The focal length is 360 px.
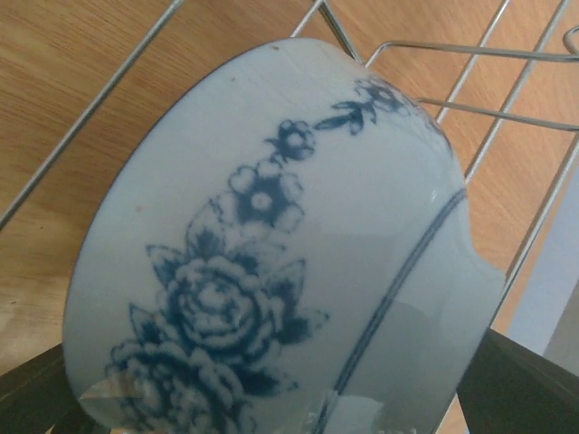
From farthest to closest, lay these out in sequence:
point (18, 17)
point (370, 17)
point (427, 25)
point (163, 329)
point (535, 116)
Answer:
point (535, 116) → point (427, 25) → point (370, 17) → point (18, 17) → point (163, 329)

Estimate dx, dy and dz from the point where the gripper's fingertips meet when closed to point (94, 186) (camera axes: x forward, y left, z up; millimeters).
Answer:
(16, 61, 43)

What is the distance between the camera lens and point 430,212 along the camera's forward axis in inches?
2.46

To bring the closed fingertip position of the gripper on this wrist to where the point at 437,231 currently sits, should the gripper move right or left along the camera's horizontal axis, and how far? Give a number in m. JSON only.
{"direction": "right", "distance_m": 0.026}

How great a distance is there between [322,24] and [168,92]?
7.4 cm

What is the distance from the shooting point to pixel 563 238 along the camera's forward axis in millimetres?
463

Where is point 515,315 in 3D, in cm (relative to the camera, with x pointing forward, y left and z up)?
(46.9, -30.4, -13.4)

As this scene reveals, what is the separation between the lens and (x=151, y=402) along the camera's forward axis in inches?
2.37

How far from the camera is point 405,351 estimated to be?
0.203 feet

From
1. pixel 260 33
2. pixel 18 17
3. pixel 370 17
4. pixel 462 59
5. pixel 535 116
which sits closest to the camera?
pixel 18 17

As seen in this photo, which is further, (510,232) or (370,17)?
(510,232)

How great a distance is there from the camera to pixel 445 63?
21.1 cm

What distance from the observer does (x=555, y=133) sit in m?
0.366

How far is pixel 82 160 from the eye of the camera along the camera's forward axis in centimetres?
10.8

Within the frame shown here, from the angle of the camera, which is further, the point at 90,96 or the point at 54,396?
the point at 90,96

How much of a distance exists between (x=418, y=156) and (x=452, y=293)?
0.084 feet

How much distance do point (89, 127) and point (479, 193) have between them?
28.4 centimetres

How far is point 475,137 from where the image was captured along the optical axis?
259 mm

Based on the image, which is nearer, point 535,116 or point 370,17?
point 370,17

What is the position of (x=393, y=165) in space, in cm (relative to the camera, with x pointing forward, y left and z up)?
(6.2, -1.9, 0.8)

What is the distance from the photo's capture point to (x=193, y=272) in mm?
57

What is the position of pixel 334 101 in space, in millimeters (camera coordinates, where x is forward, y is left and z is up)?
(63, -8, 20)

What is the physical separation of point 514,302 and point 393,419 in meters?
0.456

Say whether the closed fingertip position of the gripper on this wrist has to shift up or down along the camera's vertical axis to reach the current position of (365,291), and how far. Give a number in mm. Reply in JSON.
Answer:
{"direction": "up", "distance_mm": 21}

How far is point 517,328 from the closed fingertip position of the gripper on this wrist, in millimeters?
494

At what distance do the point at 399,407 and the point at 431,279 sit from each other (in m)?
0.025

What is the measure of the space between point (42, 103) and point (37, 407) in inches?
3.07
